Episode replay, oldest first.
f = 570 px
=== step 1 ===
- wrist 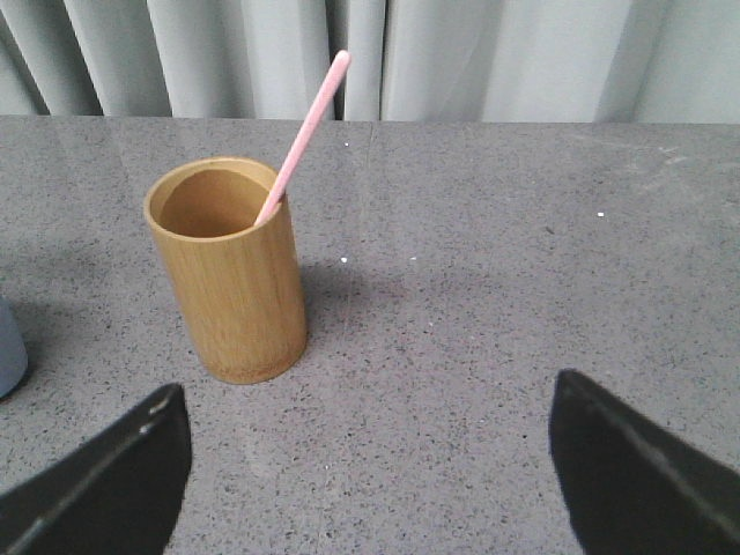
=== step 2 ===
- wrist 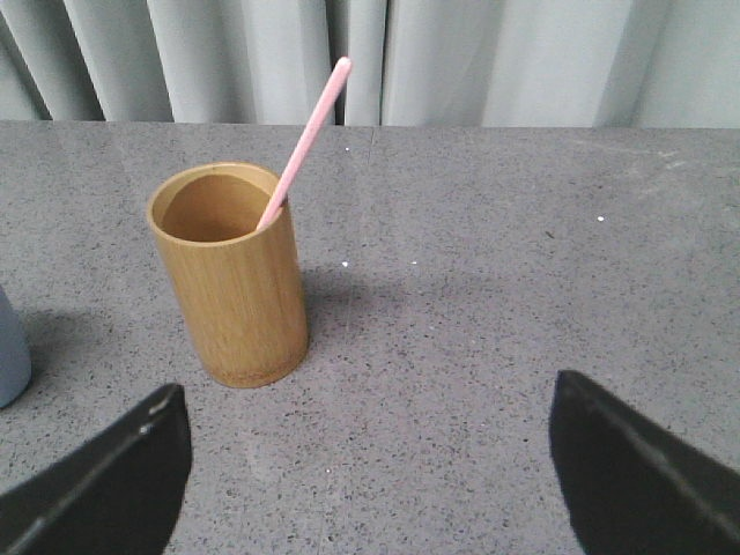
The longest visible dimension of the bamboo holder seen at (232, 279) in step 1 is 14.7 centimeters.
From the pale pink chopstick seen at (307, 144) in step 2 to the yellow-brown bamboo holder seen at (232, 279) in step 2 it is 8.4 centimeters.
